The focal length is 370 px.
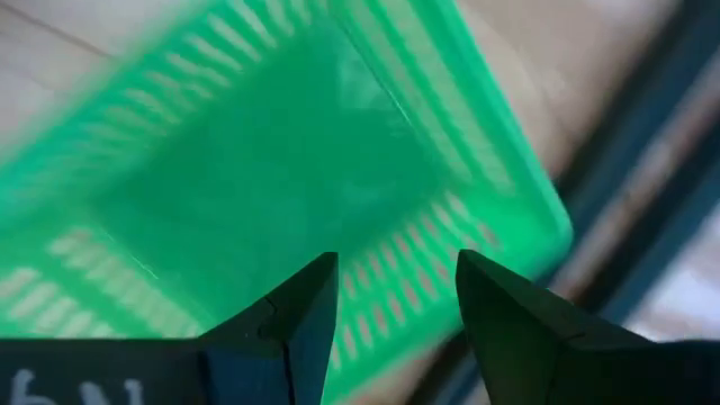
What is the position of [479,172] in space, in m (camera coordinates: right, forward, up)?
(0.052, 0.165, 0.014)

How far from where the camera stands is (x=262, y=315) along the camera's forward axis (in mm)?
64

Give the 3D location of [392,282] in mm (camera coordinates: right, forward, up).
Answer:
(12, 176, -38)

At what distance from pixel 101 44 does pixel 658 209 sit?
256 millimetres

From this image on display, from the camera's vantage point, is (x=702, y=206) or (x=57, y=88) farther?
(x=702, y=206)

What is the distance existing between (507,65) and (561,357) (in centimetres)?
12.8

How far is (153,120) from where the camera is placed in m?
0.135

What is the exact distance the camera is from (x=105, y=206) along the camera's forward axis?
0.144 m

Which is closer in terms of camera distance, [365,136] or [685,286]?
[365,136]

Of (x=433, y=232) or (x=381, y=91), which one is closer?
(x=381, y=91)

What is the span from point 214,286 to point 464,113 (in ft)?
0.445

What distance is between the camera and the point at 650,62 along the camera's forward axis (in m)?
0.156

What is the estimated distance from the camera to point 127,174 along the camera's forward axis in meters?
0.141

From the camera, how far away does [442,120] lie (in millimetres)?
154

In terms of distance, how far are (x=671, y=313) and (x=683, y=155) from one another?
10.3 cm

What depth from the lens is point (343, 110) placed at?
0.147 meters

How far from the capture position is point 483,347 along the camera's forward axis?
89 mm

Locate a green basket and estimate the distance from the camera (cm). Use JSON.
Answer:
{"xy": [282, 169], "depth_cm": 15.1}
